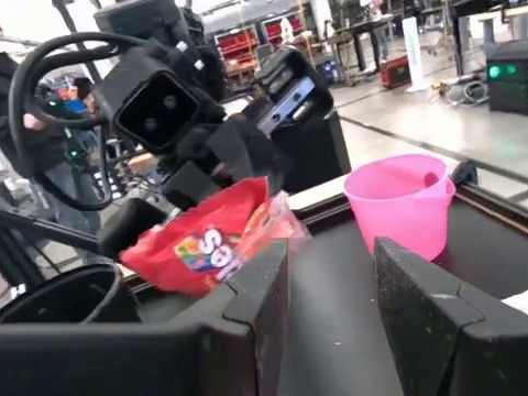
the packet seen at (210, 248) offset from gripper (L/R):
46 mm left
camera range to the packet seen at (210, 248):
147 mm
